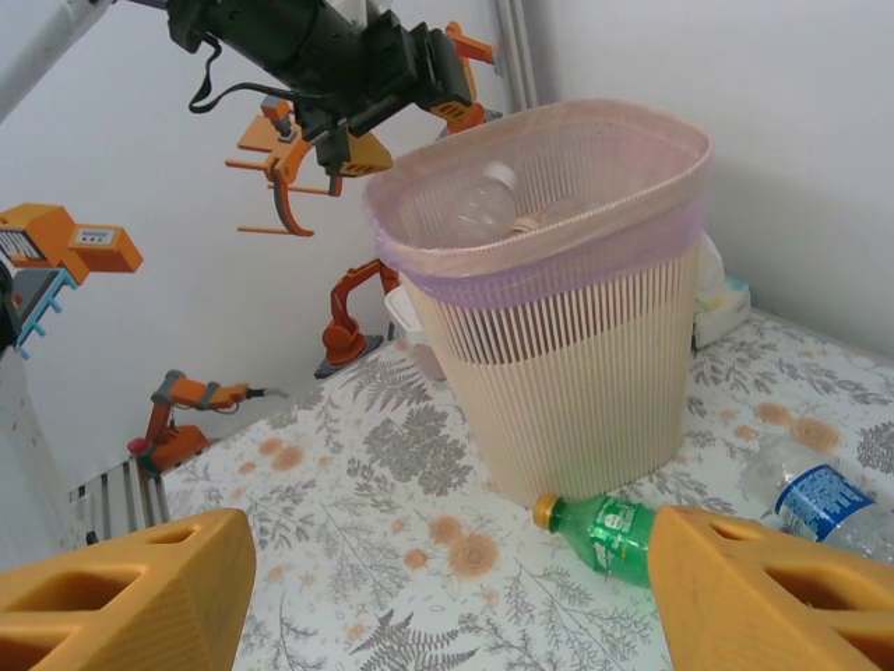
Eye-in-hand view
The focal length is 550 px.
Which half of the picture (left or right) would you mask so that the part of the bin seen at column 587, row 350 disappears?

right

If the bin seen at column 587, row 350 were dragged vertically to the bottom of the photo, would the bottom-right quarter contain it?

yes

